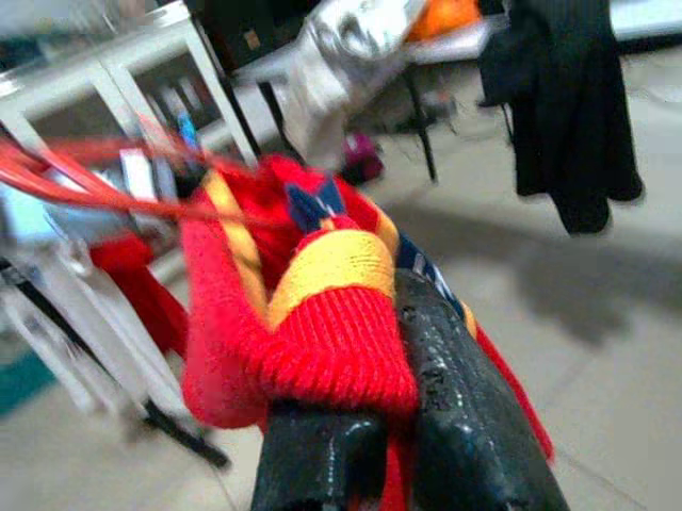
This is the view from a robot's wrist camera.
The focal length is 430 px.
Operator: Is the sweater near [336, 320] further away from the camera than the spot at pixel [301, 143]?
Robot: no
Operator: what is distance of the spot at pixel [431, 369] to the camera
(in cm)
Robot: 6.0 centimetres
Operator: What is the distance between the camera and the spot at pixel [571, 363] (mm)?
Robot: 935 millimetres
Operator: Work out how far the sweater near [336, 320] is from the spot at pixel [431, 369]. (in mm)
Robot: 15 millimetres
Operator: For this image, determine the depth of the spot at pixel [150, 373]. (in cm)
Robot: 95.3 centimetres
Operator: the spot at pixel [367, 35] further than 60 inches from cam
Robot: no
